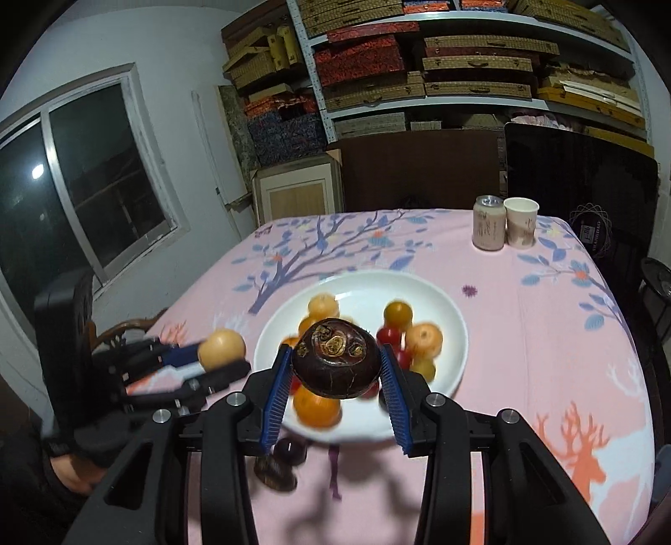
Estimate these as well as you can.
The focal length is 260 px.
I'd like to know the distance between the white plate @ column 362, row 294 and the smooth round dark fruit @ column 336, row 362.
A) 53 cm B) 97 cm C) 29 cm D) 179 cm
C) 29 cm

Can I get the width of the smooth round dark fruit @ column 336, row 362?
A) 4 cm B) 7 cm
A) 4 cm

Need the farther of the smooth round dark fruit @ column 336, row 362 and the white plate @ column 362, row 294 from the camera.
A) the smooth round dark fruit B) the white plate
B) the white plate

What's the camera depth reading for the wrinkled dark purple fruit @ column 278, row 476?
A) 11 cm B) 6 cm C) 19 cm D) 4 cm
C) 19 cm

